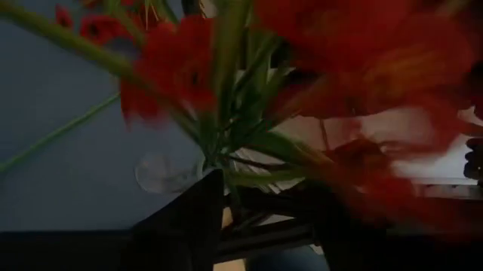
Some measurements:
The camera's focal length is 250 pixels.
Is the green stem at <59, 132> further left than the gripper is?

Yes.

Does the TCP fall short of the green stem at <59, 132> after 6.2 centimeters along its heading?

Yes.

